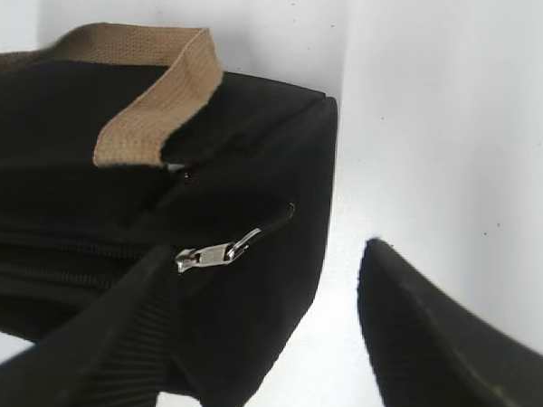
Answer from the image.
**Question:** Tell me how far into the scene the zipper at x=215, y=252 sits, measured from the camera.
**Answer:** The depth is 7.2 in.

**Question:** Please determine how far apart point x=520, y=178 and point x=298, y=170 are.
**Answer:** I'd say 6.4 in.

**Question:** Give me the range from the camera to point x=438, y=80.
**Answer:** Its depth is about 11.7 in.

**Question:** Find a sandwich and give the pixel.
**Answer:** There isn't a sandwich in this view.

